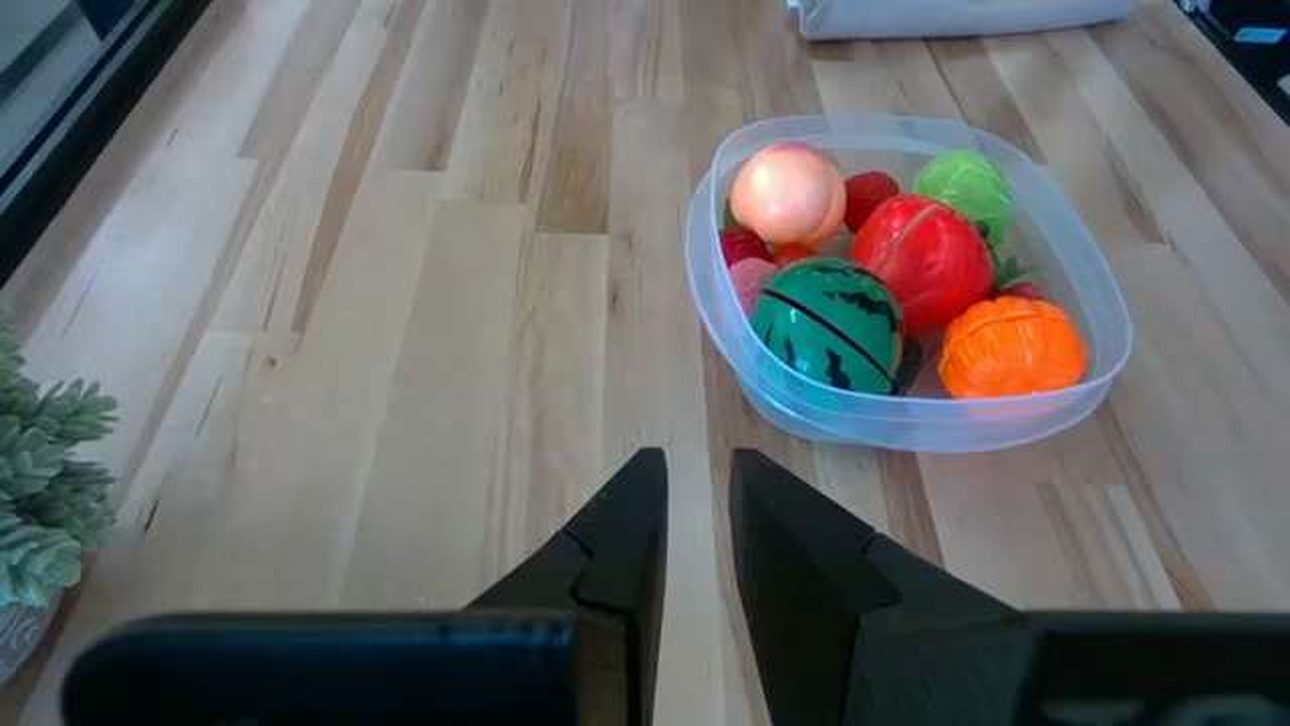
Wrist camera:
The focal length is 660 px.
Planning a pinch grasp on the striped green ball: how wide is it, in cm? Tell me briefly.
It measures about 5.7 centimeters.
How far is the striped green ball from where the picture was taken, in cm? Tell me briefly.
Estimated at 24.0 centimeters.
